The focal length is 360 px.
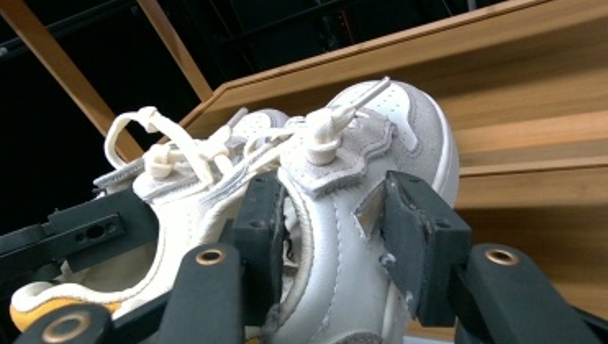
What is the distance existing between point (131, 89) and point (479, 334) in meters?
1.44

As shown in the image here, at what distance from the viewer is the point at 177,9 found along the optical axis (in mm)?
1393

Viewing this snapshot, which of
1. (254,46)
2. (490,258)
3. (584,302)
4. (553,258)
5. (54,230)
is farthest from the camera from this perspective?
(254,46)

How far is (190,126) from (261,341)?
359 mm

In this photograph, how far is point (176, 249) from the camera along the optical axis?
0.13m

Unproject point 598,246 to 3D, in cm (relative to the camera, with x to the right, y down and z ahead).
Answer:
(25.0, 6.3, 30.0)

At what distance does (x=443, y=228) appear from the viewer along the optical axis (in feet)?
0.24

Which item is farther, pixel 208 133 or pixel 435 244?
pixel 208 133

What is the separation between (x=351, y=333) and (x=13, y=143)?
4.060ft

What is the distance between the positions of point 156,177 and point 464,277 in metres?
0.12

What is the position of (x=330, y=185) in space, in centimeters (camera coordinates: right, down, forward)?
(0.7, 0.4, 9.6)

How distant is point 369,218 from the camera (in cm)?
10.1

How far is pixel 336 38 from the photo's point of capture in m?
2.04

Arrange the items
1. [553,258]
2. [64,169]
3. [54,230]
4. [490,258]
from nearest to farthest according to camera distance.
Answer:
[490,258] → [54,230] → [553,258] → [64,169]

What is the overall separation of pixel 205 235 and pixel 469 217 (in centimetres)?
33.4

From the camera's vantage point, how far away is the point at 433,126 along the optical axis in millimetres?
144

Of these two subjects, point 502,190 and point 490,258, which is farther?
point 502,190

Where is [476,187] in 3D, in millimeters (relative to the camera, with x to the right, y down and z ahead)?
(198, 18, 410)

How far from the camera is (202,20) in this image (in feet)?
4.67

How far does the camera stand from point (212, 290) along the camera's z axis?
6.0 cm

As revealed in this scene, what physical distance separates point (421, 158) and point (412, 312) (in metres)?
0.07

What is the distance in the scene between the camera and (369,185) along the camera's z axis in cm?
10.8

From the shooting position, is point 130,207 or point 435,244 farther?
point 130,207
